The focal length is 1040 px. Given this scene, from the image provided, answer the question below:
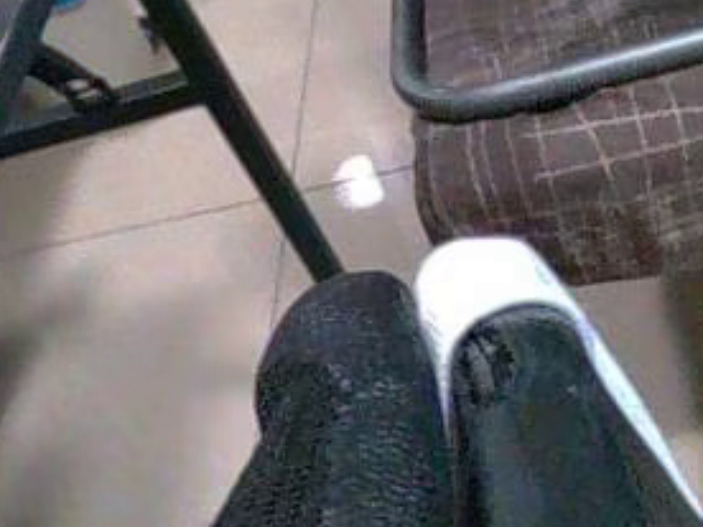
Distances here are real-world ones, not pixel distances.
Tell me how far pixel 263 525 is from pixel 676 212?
0.676 m

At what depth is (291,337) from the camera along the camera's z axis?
8.7 centimetres

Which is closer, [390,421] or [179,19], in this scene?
[390,421]

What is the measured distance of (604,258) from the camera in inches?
29.04

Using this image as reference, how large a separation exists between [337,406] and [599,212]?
0.658 meters

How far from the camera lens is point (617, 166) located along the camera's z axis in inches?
26.89

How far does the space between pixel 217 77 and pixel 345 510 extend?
2.405 ft

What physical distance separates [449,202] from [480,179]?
0.088ft

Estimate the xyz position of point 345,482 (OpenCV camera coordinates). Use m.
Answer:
(0.000, 0.014, 0.065)

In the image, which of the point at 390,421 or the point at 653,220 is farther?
the point at 653,220

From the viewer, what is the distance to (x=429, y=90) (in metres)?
0.748

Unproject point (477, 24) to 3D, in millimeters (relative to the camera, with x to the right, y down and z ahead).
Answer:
(97, -183, 797)

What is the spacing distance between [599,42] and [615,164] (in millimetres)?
103

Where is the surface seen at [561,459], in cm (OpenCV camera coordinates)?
(1.3, 1.2, 6.4)

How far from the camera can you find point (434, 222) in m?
0.733

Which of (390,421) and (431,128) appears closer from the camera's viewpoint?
(390,421)

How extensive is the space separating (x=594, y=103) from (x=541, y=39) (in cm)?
8.6

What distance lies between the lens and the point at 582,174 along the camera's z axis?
691 millimetres

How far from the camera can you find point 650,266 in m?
0.742

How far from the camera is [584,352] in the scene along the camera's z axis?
0.264 ft

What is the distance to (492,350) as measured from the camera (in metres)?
0.079
